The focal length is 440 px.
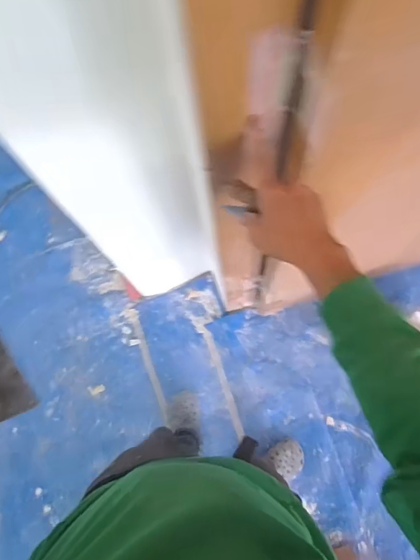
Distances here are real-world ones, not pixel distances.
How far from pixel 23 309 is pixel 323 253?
132.8cm

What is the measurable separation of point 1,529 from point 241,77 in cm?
148.3

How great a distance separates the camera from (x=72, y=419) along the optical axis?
1448 mm

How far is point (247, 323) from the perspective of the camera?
4.829 ft

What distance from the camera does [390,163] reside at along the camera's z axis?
4.377ft

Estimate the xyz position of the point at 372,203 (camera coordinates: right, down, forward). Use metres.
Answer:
(0.485, -0.214, 1.407)

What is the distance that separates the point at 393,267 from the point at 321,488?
2.459 feet

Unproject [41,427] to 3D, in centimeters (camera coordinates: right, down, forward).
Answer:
(-58.2, 51.2, 143.0)

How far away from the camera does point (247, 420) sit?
136.2 centimetres

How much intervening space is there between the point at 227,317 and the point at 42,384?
2.233ft

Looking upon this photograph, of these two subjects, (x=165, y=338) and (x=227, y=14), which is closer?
(x=227, y=14)

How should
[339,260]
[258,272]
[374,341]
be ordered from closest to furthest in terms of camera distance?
[374,341]
[339,260]
[258,272]

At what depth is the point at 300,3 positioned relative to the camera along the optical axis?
40.1 cm

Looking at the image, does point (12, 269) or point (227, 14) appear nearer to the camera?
point (227, 14)

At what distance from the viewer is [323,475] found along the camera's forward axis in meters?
1.33

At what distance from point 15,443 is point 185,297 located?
30.07 inches

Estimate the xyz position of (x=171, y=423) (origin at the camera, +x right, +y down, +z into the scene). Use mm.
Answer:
(-128, 481, 1397)

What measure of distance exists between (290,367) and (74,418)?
2.485 ft

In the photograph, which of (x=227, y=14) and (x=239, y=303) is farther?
(x=239, y=303)

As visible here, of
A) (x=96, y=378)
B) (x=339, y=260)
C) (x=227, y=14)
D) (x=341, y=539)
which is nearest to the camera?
(x=227, y=14)

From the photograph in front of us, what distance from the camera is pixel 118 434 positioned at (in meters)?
1.44

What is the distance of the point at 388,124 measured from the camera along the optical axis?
1251 mm

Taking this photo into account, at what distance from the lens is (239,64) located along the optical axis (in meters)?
0.44
